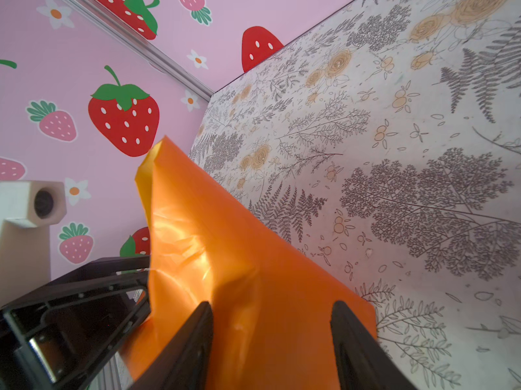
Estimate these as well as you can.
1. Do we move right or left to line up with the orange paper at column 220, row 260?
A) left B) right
A) left
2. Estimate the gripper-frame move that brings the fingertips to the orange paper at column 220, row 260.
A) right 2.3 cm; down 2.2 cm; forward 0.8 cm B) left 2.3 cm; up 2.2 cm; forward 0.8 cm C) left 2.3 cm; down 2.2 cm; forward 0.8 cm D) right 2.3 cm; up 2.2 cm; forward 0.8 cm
B) left 2.3 cm; up 2.2 cm; forward 0.8 cm
